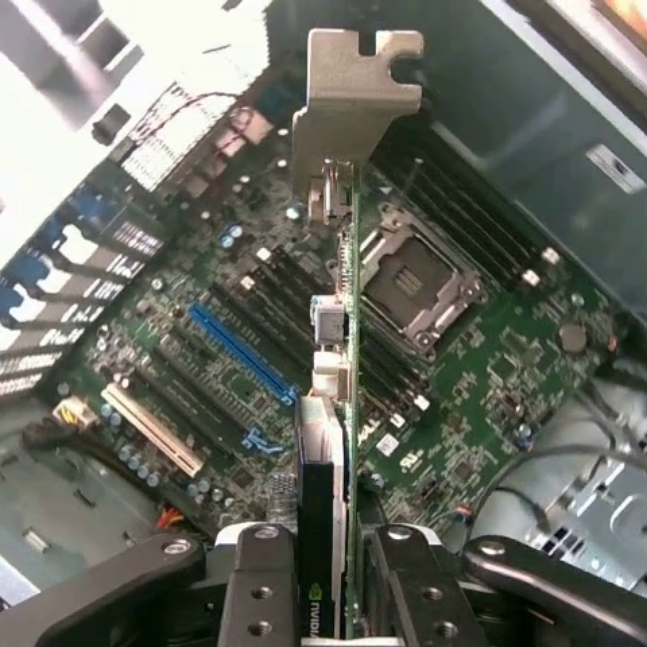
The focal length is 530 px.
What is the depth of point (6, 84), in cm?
38.9
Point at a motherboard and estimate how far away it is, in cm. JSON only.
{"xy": [483, 324], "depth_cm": 37.8}
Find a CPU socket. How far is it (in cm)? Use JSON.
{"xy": [421, 283], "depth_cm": 37.6}
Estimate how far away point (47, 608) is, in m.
0.079
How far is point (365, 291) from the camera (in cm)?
37.5
